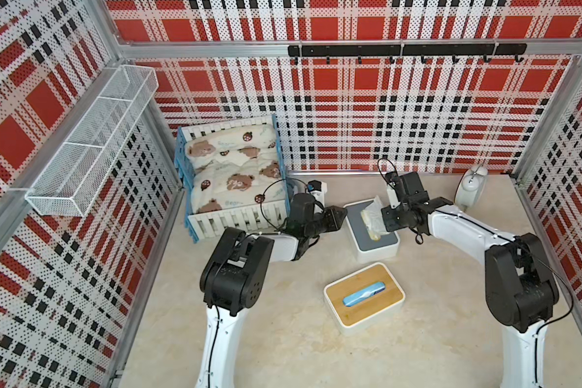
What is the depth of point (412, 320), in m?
0.91
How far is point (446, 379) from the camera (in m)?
0.82
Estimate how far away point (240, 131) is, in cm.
109.0
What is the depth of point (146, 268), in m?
1.06
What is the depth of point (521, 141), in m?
1.18
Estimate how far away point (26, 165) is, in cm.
66.0
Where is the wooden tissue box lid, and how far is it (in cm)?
(354, 297), 89.8 cm
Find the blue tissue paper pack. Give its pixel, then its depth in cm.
(354, 298), 89.7 cm
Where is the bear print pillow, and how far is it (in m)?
(239, 166), 1.145 m
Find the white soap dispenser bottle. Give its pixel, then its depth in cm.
(471, 186), 105.2 cm
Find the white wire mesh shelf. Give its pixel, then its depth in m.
(68, 188), 0.695 m
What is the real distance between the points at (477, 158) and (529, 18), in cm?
46.1
